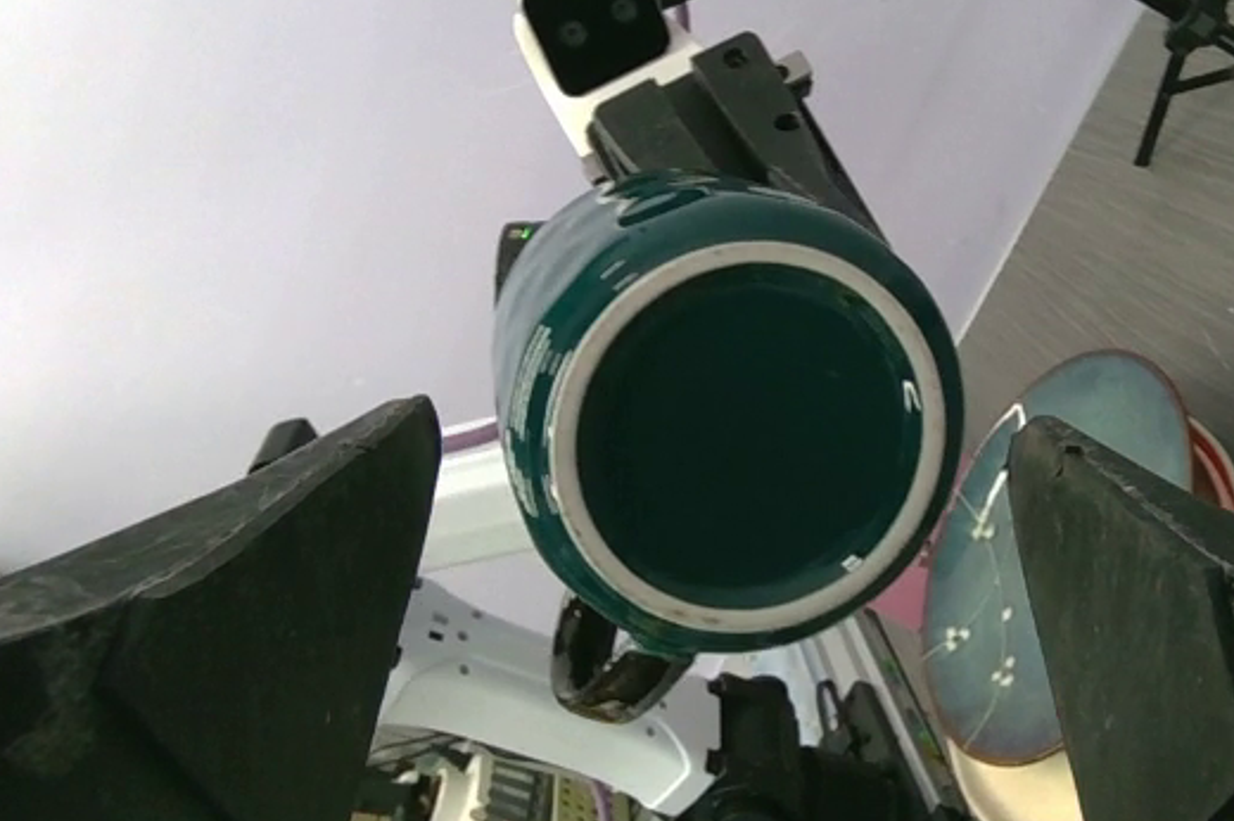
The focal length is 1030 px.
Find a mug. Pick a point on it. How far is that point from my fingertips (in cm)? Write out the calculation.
Where the fingertips would meet: pixel (717, 421), depth ≈ 14.9 cm
Mug: pixel (729, 395), depth ≈ 17.5 cm
Forward = object depth - fingertip depth = 17.5 - 14.9 = 2.6 cm
Right of the fingertips ≈ 0.1 cm
Down from the fingertips ≈ -0.1 cm
Straight-line distance = sqrt(forward^2 + right^2 + down^2) = sqrt(2.6^2 + 0.1^2 + (-0.1)^2) = 2.6 cm
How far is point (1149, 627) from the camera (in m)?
0.097
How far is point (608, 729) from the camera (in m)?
0.551
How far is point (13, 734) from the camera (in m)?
0.063
